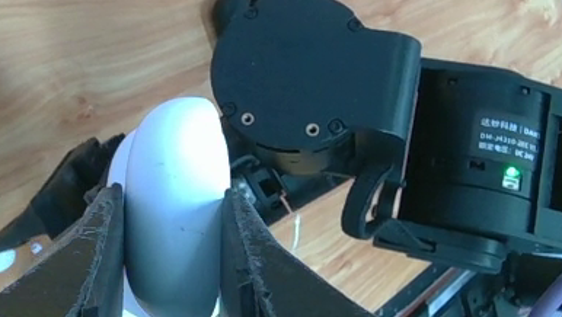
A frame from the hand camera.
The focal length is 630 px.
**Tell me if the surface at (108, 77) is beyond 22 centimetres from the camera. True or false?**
true

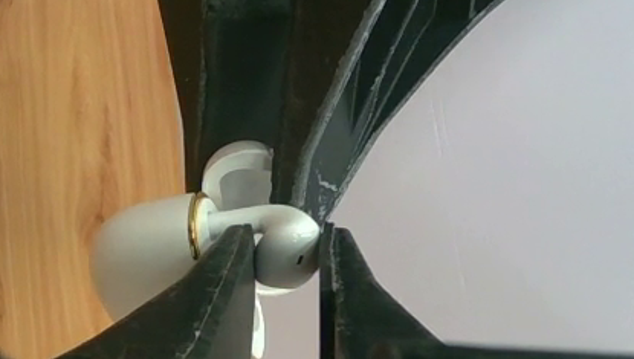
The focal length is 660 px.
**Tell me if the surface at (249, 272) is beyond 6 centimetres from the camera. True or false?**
true

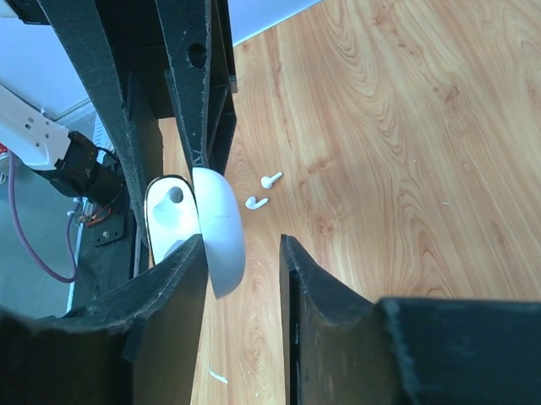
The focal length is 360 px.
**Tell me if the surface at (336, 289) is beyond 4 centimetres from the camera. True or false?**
true

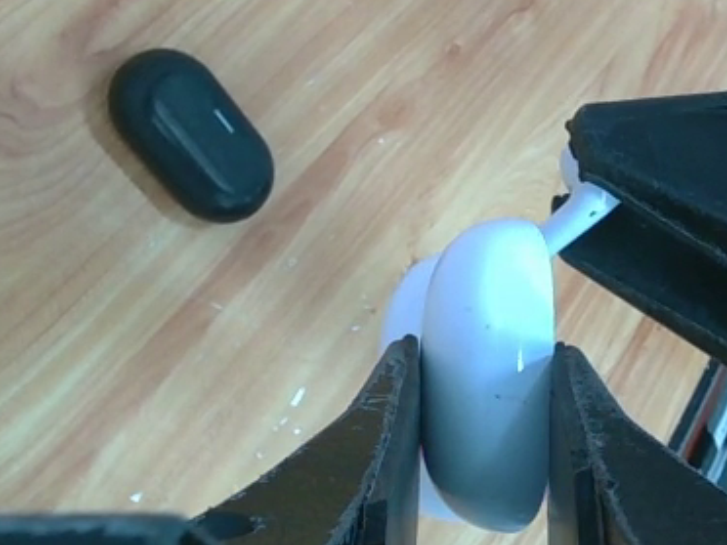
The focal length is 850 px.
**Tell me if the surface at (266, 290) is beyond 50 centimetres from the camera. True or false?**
false

